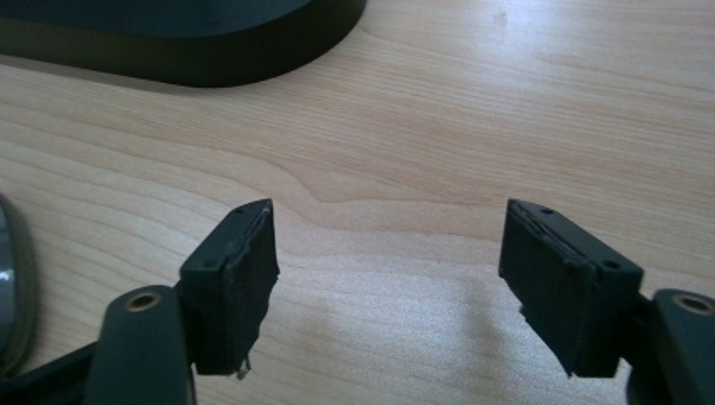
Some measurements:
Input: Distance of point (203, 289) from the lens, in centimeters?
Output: It's roughly 6.5 cm from the lens.
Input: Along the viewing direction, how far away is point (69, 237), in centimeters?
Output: 15.1 cm, roughly.
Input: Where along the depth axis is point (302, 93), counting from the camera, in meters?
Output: That's 0.180 m.
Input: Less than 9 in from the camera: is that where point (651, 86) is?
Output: Yes.
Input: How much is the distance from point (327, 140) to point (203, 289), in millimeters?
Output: Best guess: 108 mm.
